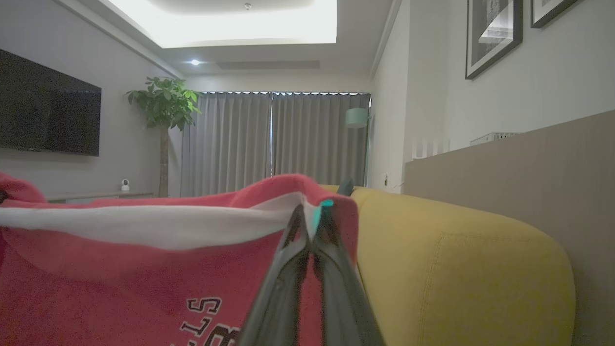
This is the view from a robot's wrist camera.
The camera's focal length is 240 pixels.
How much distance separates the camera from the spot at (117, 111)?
112.0 in
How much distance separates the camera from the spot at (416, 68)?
70.5 in
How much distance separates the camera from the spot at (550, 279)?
15.8 in
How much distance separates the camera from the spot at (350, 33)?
110.9 in
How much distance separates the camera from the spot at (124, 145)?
115.9 in
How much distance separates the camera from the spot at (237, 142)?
157.0 in
